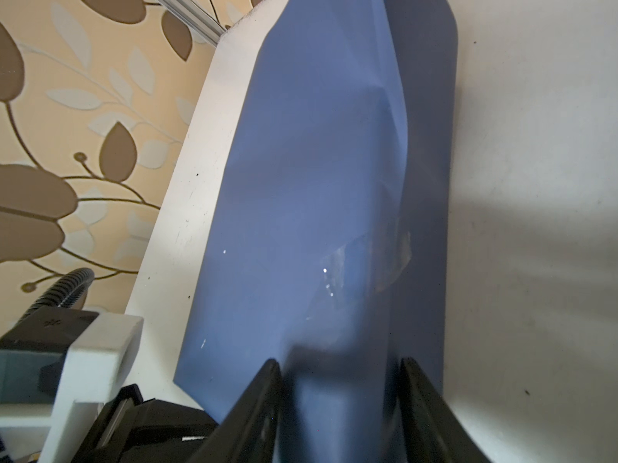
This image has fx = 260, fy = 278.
How far from the point at (202, 31) is the point at (546, 427) (cm)? Roughly is fine.
81 cm
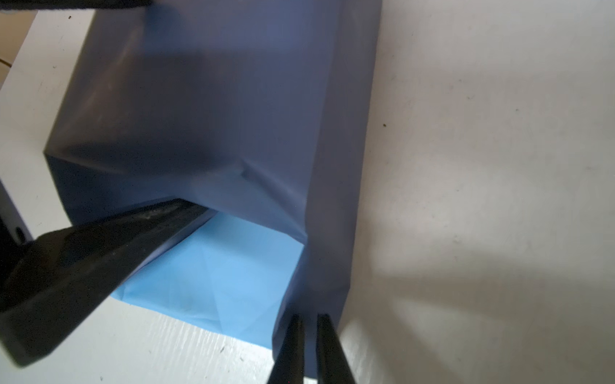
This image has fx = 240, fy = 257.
How far from the point at (424, 60) is the point at (408, 207) (cm)? Roughly is fine.
7 cm
